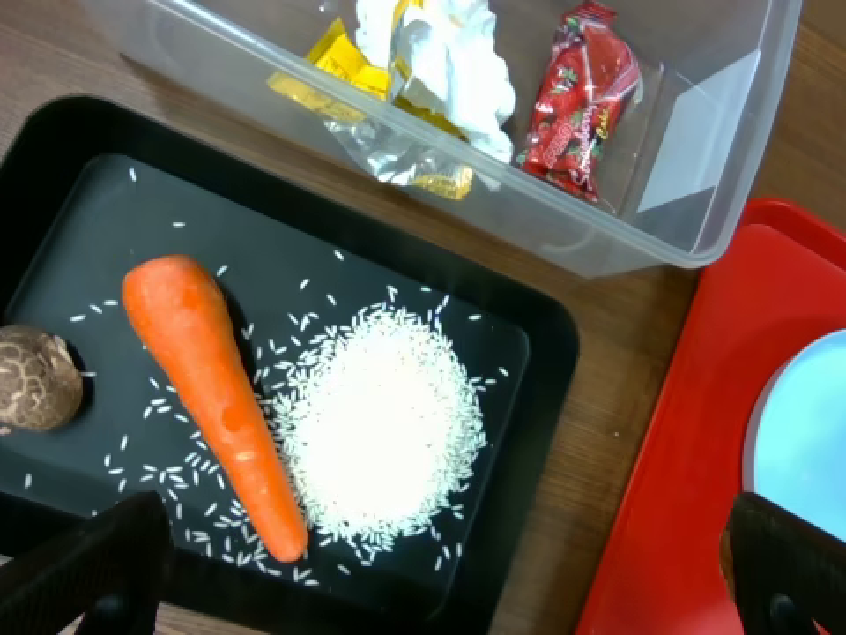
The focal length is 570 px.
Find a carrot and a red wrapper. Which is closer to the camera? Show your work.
Carrot: pixel (175, 306), depth ≈ 24.3 cm
Red wrapper: pixel (589, 80), depth ≈ 32.2 cm
Comparison: 24.3 < 32.2
Answer: carrot
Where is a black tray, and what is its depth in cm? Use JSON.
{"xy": [111, 194], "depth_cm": 27.7}
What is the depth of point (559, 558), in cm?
31.8
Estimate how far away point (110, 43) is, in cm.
28.3
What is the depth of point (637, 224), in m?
0.330
